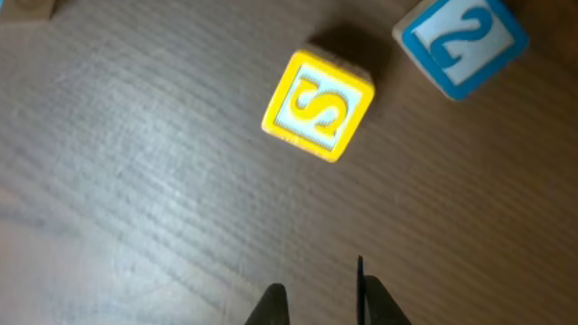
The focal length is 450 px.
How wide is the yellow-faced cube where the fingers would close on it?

0.029 meters

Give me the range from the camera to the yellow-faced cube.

0.148 meters

